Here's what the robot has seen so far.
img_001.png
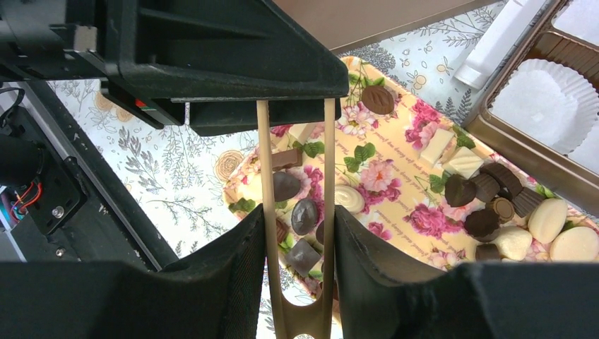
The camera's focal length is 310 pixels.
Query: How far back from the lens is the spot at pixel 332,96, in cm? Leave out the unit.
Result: 12.3
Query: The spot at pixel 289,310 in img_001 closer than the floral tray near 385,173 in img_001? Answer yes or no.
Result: yes
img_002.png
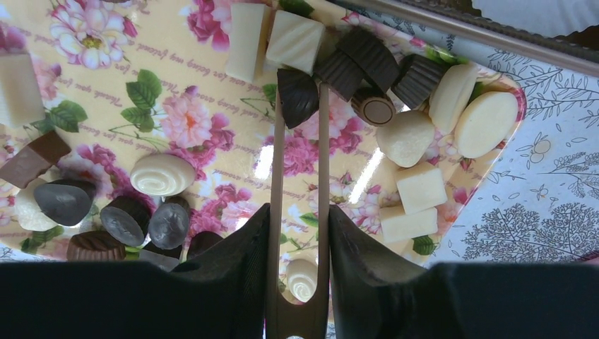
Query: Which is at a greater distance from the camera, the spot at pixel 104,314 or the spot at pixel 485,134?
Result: spot at pixel 485,134
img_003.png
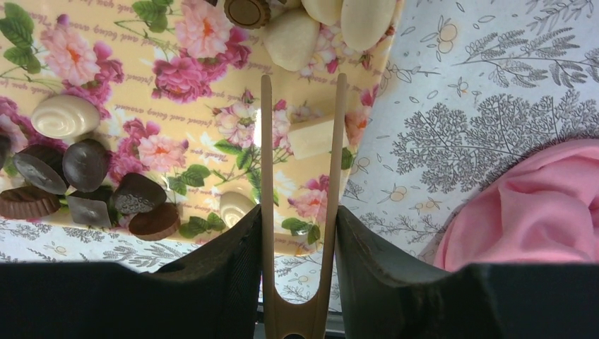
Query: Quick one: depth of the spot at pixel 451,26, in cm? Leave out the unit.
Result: 17.8
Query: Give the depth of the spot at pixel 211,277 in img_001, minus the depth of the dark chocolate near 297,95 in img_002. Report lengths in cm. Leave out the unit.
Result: -9.0
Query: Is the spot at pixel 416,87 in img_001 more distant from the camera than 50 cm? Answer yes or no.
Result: no
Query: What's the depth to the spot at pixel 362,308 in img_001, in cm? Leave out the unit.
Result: 7.4
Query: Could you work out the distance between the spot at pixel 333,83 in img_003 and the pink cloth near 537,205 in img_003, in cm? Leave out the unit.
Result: 16.1
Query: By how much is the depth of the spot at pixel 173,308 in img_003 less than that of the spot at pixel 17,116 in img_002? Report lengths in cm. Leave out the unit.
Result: 11.4
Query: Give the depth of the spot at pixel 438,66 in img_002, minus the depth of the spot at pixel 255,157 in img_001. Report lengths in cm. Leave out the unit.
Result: -17.8
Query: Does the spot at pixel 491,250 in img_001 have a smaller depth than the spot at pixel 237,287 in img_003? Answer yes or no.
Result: no
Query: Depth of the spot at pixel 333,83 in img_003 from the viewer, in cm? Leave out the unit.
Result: 19.1
